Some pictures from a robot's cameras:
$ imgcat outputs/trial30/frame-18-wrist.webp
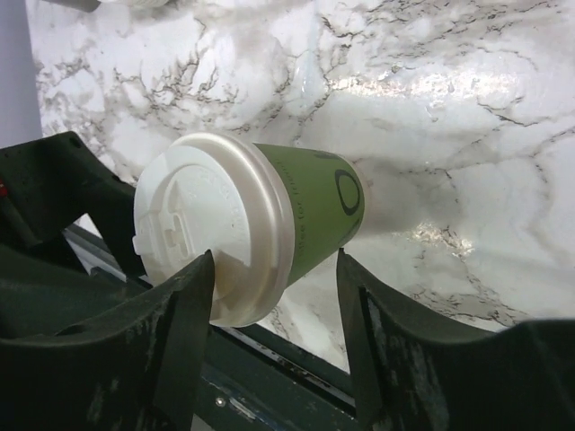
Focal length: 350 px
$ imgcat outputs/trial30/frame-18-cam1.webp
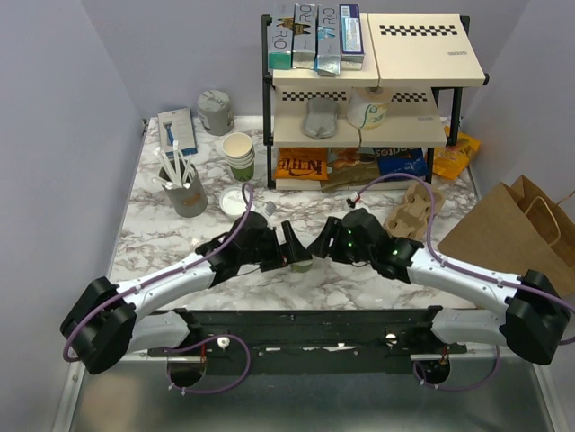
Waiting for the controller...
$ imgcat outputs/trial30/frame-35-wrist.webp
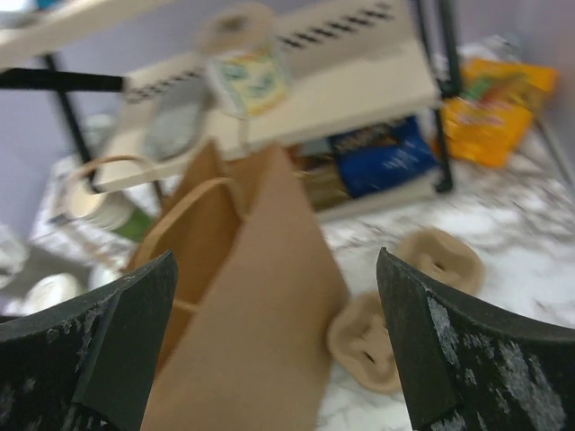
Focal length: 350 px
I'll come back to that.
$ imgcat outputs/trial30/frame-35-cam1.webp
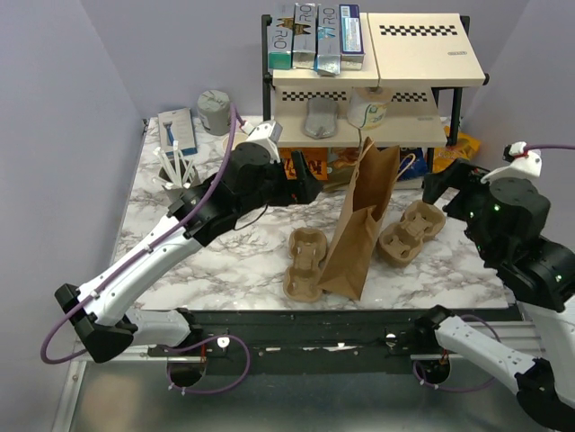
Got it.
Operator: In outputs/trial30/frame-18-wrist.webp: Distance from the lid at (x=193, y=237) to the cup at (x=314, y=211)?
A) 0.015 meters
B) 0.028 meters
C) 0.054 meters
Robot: C) 0.054 meters
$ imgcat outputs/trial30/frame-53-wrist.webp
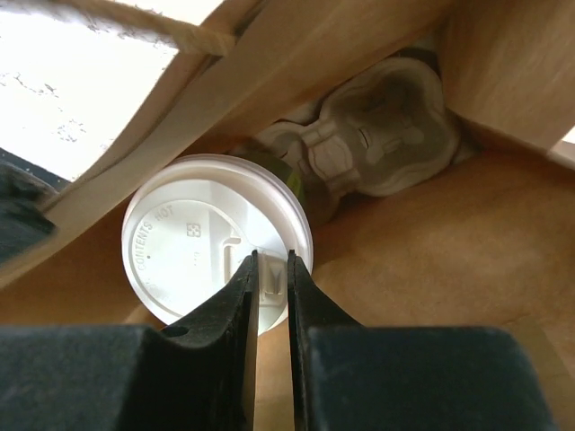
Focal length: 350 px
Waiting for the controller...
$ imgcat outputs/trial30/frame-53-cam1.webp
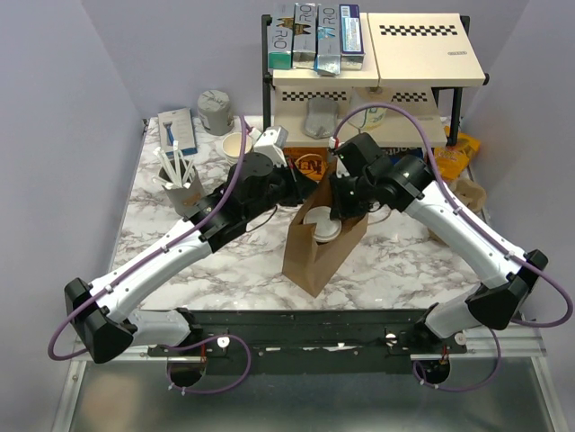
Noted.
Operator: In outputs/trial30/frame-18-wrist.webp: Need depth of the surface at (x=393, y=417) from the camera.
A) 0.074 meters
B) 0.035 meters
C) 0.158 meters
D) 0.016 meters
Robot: A) 0.074 meters
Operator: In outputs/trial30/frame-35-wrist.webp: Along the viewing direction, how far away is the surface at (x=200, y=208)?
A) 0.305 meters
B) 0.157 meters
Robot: A) 0.305 meters
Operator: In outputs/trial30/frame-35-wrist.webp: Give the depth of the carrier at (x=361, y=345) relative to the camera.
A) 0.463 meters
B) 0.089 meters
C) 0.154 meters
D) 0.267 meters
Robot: A) 0.463 meters
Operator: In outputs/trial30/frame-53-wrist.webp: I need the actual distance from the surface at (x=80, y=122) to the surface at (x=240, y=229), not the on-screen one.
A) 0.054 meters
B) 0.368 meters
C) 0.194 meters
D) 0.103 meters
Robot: B) 0.368 meters
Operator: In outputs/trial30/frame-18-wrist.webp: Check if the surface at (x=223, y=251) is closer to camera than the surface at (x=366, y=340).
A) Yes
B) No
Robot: B) No
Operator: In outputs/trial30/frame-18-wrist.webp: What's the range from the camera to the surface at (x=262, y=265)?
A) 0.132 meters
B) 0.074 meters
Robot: A) 0.132 meters
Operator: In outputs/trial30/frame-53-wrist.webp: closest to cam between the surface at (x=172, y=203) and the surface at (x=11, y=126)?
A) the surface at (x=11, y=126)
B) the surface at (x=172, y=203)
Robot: B) the surface at (x=172, y=203)
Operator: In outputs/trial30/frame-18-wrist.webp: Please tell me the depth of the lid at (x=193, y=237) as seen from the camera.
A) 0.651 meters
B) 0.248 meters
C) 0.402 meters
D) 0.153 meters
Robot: D) 0.153 meters
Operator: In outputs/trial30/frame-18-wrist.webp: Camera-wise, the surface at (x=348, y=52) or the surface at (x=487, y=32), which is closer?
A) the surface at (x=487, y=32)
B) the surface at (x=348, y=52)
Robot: A) the surface at (x=487, y=32)
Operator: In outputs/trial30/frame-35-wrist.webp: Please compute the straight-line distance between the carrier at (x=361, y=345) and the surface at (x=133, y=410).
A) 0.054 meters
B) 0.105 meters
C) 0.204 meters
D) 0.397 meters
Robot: D) 0.397 meters
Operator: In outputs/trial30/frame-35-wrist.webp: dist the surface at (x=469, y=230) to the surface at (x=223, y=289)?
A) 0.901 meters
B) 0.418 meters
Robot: B) 0.418 meters
